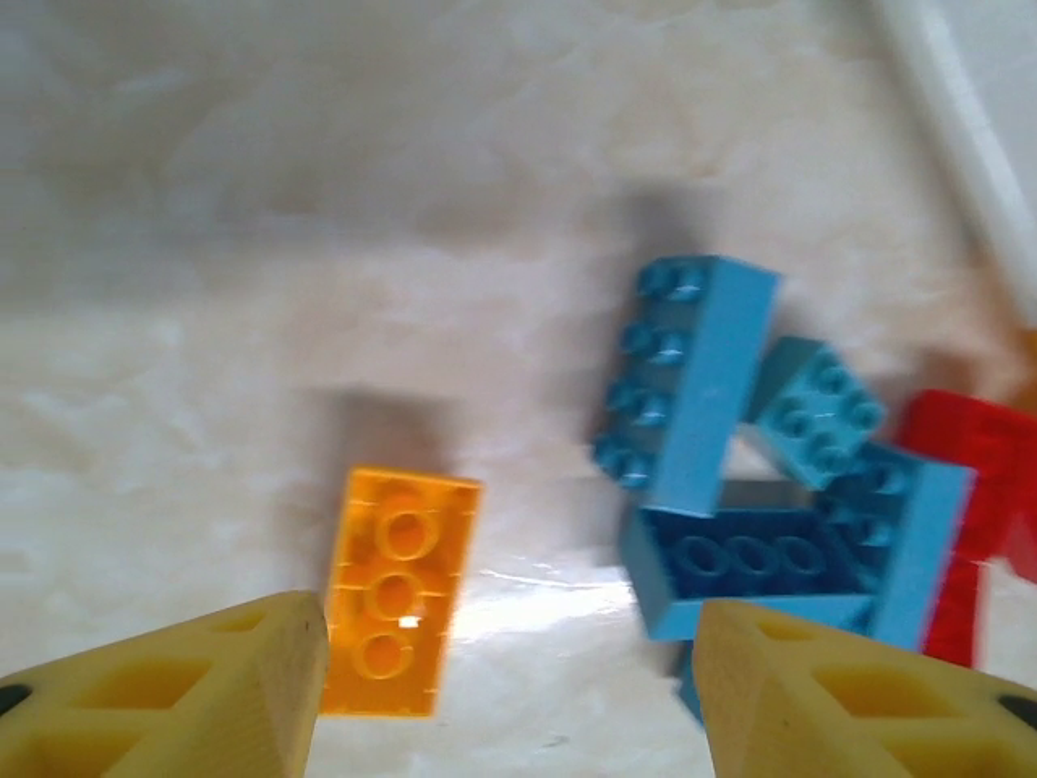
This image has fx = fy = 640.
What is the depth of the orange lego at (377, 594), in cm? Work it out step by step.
Physical size ≈ 3.2 cm
Endpoints: (329, 586), (455, 608)
Size in the image = √((455 − 329)² + (608 − 586)²) = 128 px
Distance from the camera = focal length × physical size ÷ size in the image = 640 × 3.2 ÷ 128 = 16.0 cm
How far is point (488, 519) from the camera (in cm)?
18.1
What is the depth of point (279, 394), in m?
0.160
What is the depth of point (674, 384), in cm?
15.5
